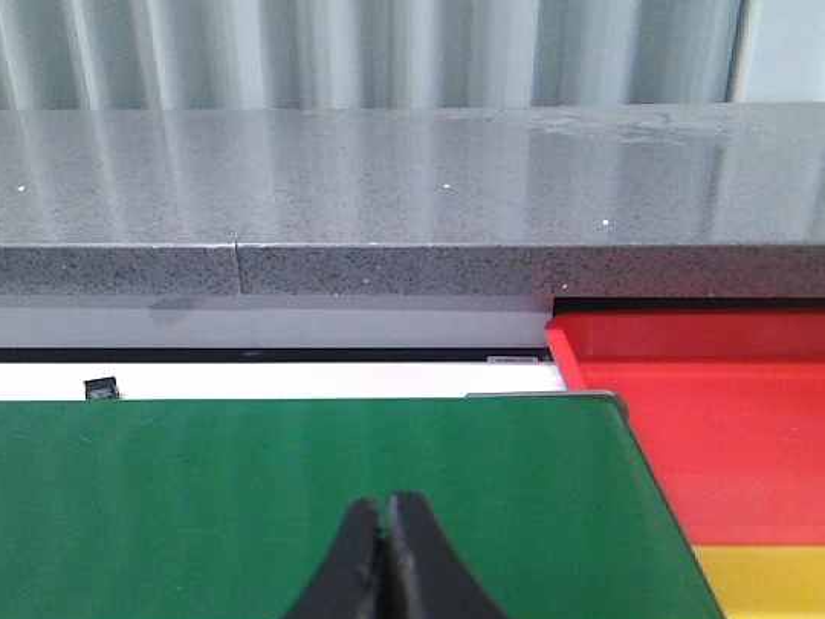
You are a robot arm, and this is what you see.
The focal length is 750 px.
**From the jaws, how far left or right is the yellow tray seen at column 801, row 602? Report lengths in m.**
Right by 0.180 meters

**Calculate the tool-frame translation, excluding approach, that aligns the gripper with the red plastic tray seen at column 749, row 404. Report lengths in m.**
Right by 0.234 meters, down by 0.135 meters

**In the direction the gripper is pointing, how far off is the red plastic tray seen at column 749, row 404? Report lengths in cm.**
35.1 centimeters

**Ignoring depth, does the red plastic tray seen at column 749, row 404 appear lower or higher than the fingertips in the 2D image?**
Higher

